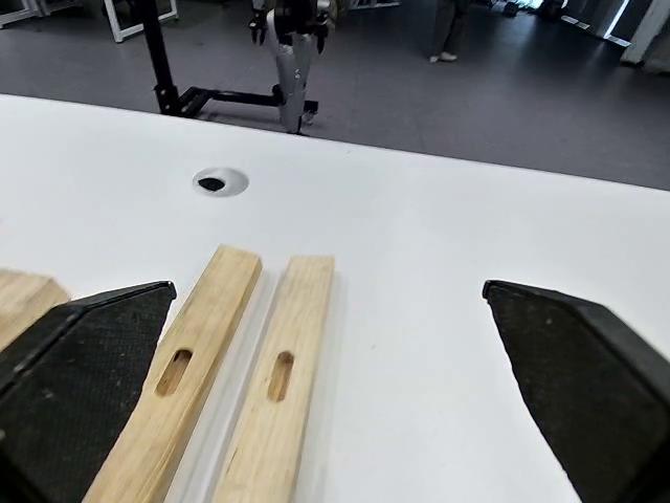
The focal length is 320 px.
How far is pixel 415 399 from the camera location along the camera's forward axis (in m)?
0.20

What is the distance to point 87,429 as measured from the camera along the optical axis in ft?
0.20

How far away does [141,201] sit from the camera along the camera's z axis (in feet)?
1.00

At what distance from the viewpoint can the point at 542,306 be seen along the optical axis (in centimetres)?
7.2

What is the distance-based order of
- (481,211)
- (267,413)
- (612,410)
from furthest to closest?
(481,211), (267,413), (612,410)

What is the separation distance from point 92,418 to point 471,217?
0.35 m

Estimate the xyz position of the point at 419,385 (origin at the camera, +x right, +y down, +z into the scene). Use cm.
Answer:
(5.7, 7.5, 21.0)

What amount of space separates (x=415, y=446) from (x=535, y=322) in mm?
142

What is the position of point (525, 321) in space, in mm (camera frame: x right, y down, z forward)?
(48, 12, 79)

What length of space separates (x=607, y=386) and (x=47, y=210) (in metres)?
0.38

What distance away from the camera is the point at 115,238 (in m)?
0.27

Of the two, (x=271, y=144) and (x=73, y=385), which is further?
(x=271, y=144)

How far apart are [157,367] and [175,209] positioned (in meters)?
0.17

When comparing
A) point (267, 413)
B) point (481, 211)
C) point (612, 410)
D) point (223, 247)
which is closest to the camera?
point (612, 410)

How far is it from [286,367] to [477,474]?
0.12m

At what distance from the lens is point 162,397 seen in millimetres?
168

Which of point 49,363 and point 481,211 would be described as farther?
point 481,211

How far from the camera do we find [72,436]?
0.193 ft

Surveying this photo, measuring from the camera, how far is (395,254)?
293 mm

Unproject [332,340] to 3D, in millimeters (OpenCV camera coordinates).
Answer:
(0, 49, 227)

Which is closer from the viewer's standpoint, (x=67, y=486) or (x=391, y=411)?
(x=67, y=486)

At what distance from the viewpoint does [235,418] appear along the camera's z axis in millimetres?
186

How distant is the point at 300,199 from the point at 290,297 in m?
0.14
